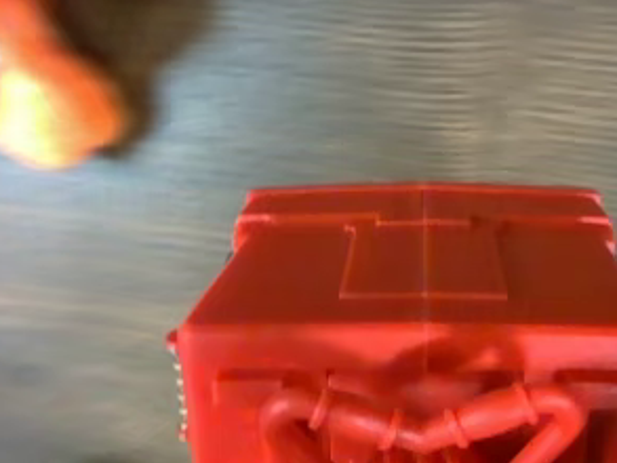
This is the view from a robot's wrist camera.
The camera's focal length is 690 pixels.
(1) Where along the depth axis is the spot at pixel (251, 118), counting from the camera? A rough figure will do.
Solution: 7 in from the camera.
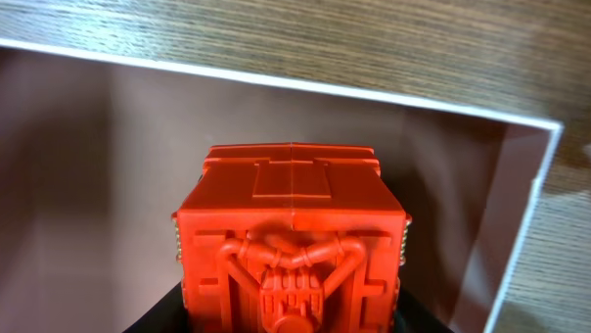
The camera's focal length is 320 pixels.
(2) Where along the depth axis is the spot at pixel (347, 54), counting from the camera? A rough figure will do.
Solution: 6 in from the camera.
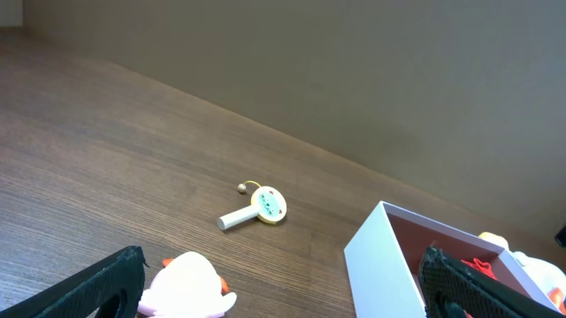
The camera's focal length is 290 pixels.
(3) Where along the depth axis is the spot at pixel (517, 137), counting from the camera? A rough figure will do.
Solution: 23 in from the camera.
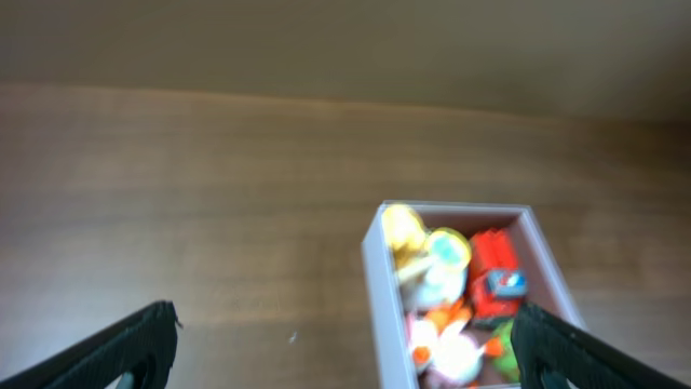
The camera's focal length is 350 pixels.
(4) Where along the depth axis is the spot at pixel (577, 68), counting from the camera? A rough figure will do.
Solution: 25 in from the camera.
